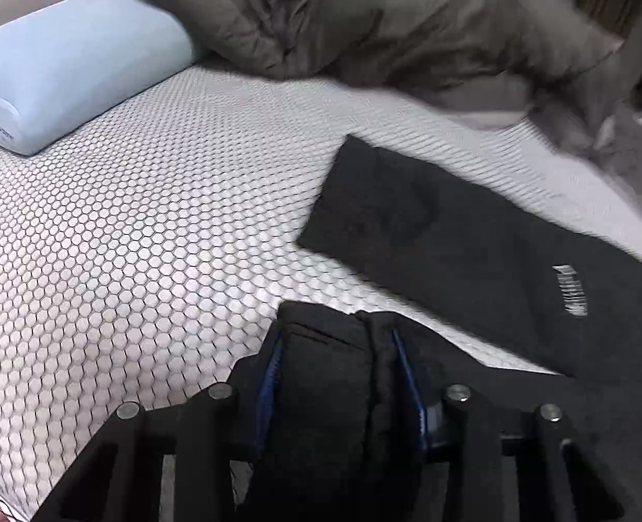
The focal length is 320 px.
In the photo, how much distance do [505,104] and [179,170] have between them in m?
0.60

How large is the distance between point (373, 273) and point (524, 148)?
469mm

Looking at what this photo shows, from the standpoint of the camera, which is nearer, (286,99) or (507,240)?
(507,240)

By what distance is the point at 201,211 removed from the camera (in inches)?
9.06

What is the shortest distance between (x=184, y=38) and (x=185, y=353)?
48.8 centimetres

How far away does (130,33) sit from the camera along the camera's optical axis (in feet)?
0.95

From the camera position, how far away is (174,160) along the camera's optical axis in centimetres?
26.6

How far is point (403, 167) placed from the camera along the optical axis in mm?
289

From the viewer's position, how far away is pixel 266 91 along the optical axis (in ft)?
1.31

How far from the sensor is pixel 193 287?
0.19 meters

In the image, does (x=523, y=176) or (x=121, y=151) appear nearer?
(x=121, y=151)

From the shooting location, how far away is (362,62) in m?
0.45

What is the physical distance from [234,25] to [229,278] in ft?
1.42

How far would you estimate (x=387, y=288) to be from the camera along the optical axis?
20.8 centimetres

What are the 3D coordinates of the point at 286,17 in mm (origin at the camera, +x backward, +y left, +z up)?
(-399, 65, 396)

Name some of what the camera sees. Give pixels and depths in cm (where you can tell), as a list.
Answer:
- white honeycomb-patterned mattress [106, 255]: 18.7 cm
- black pants [493, 255]: 24.1 cm
- pale blue pillow [59, 69]
- small white label [571, 290]: 23.9 cm
- crumpled grey-green duvet [374, 12]: 37.5 cm

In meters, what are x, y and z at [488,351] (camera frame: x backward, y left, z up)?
(-0.193, -0.118, -0.065)
